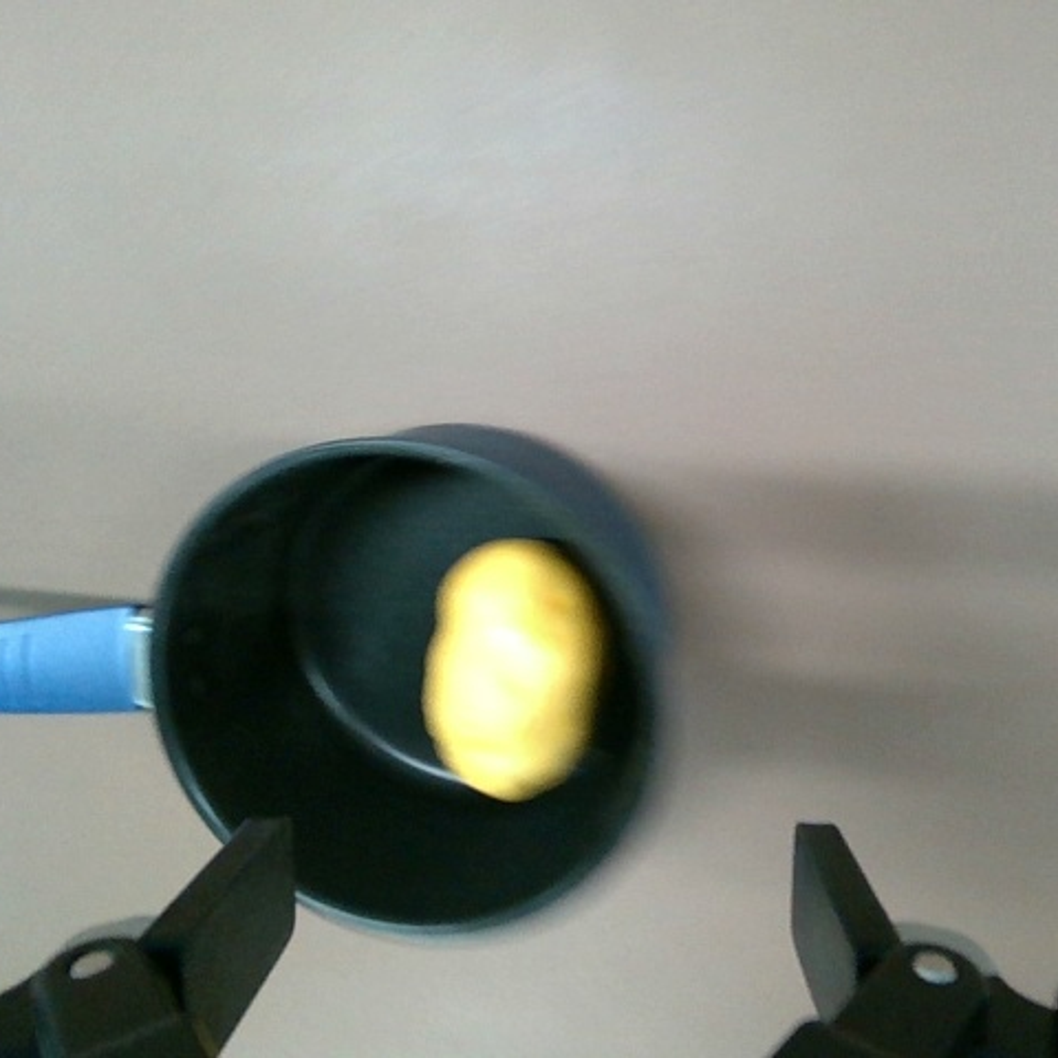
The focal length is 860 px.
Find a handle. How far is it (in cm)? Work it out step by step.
Pixel: (65, 662)
Opposite edges: (21, 621), (25, 713)
Apparent size = sqrt((25 - 21)^2 + (713 - 621)^2) = 92 px
Physical size ≈ 3.1 cm
Distance = focal length * physical size / apparent size = 860 * 3.1 / 92 = 29.0 cm
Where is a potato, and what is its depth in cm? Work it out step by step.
Pixel: (516, 649)
Opposite edges: (491, 795), (534, 541)
Apparent size = sqrt((534 - 491)^2 + (795 - 541)^2) = 258 px
Physical size ≈ 8.9 cm
Distance = focal length * physical size / apparent size = 860 * 8.9 / 258 = 29.7 cm
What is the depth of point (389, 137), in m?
0.308
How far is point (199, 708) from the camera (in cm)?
27.4
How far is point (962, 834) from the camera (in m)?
0.332
